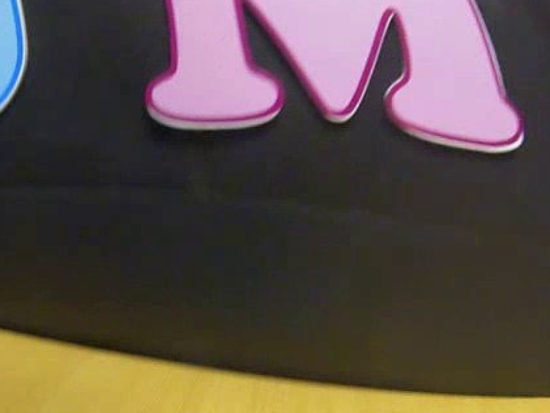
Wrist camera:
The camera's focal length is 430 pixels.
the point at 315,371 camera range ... 50.2 cm
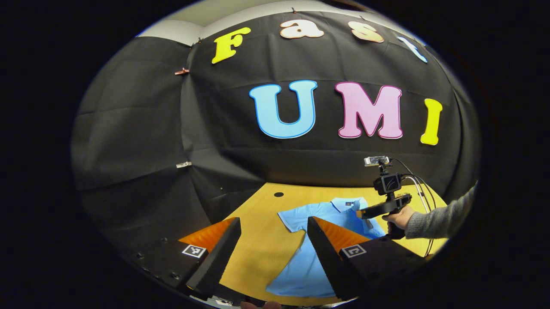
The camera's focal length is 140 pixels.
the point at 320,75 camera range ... 52.1 cm
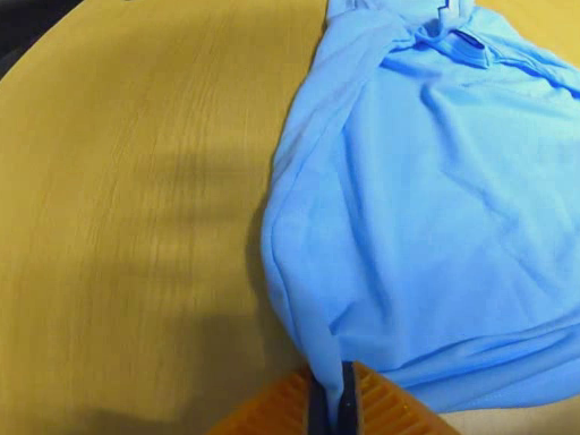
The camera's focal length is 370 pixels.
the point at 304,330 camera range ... 13.7 cm
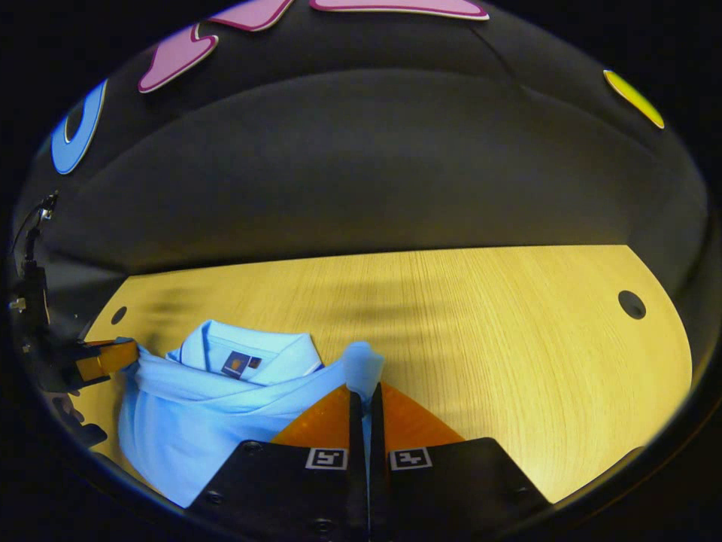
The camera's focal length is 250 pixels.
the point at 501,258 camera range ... 29.2 cm
